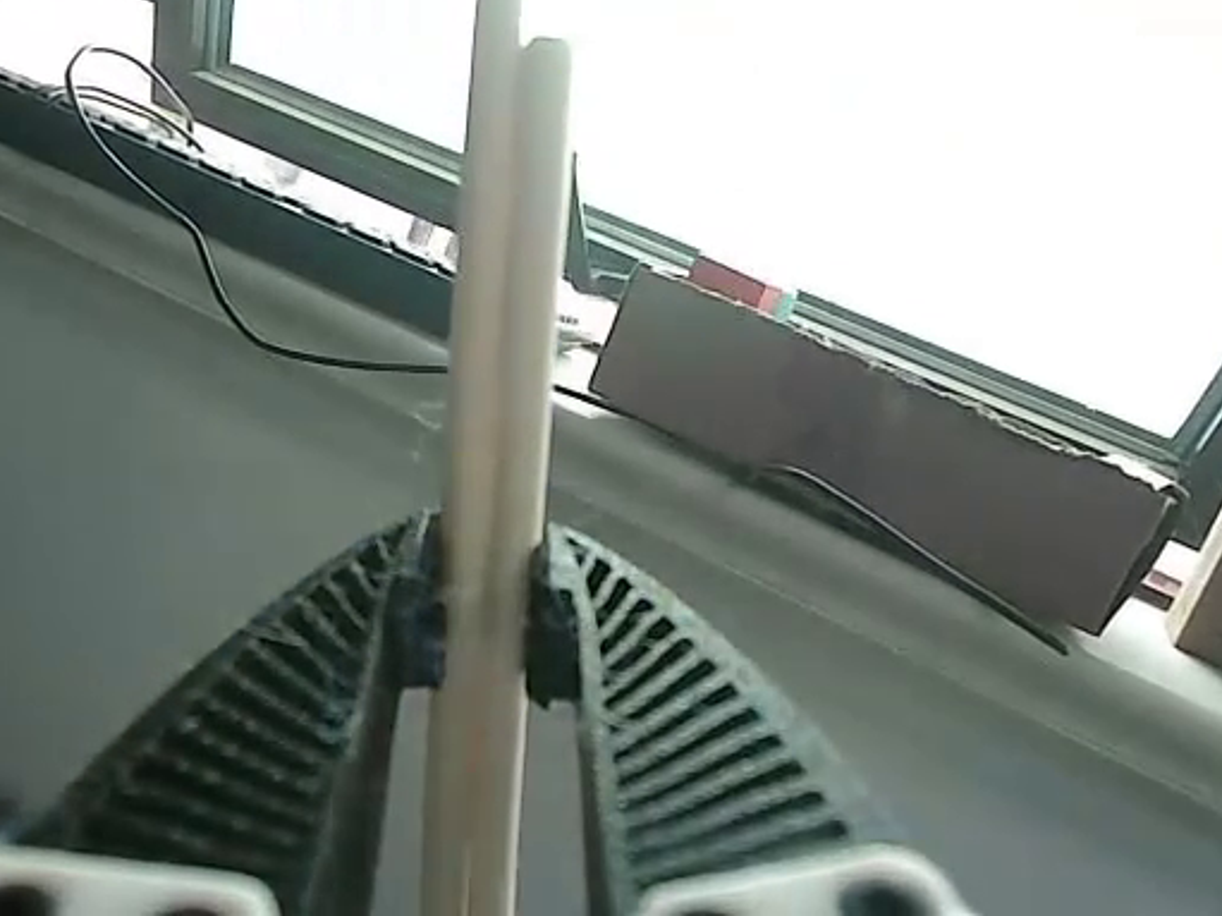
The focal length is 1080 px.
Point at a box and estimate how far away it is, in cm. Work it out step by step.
Location: (1046, 522)
Edge pixels: (611, 339), (1145, 569)
Apparent size = √((1145 − 611)² + (569 − 339)²) = 581 px
Actual size ≈ 18.1 cm
Distance from the camera = focal length × actual size / apparent size = 1080 × 18.1 / 581 = 33.6 cm
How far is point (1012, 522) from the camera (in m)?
0.336
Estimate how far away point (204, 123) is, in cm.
88.2
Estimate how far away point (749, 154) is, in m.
0.747
